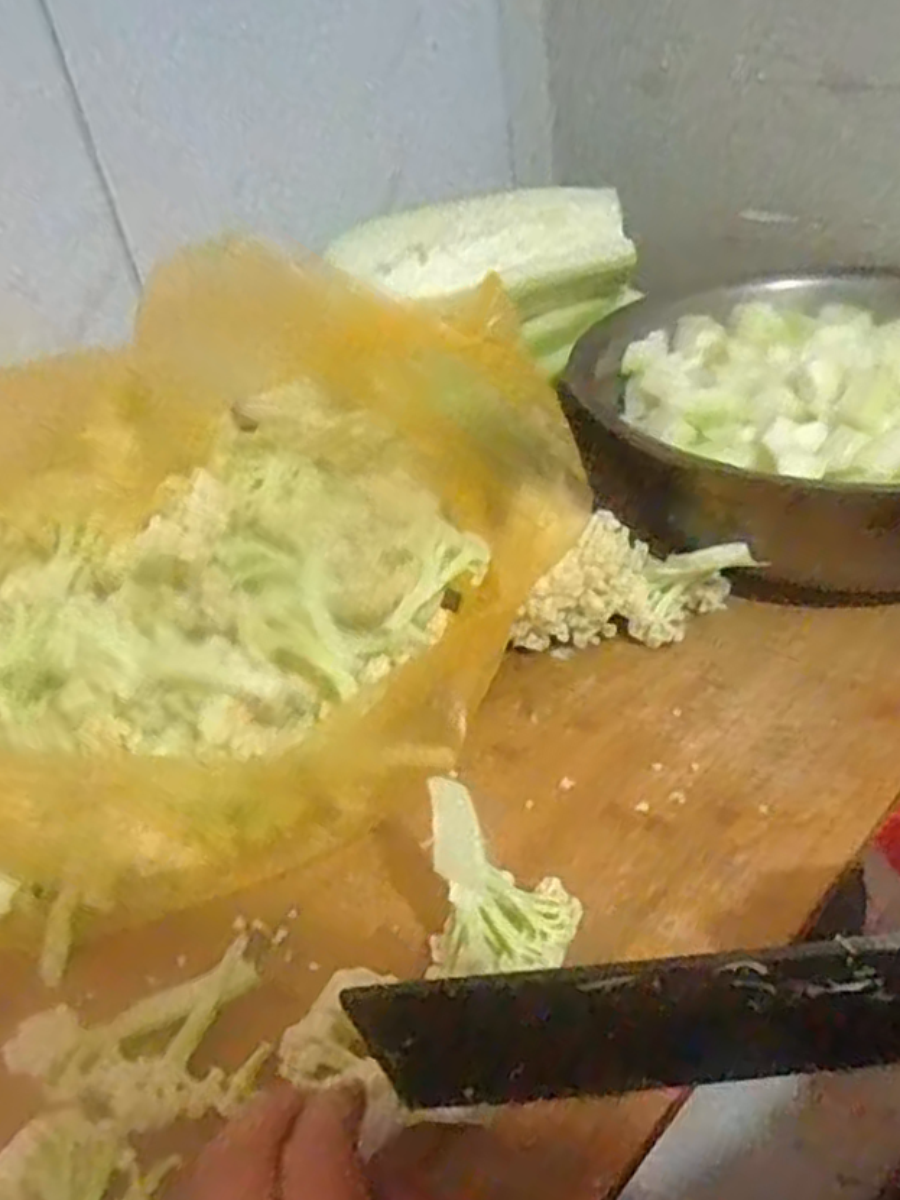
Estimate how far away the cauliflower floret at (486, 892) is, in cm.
43.0
